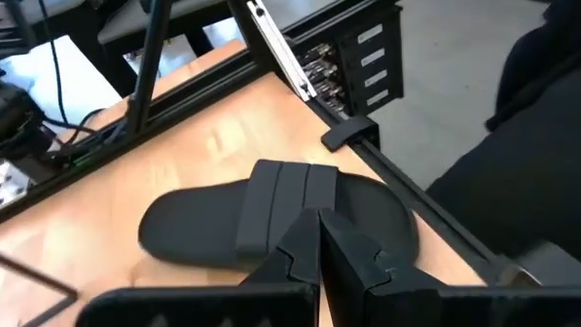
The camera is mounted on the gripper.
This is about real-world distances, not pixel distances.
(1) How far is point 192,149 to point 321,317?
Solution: about 29.1 cm
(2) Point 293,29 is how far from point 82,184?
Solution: about 41.1 cm
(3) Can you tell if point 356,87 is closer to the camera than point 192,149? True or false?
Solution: false
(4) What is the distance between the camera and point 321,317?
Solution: about 23.6 cm
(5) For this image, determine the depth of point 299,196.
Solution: about 25.3 cm
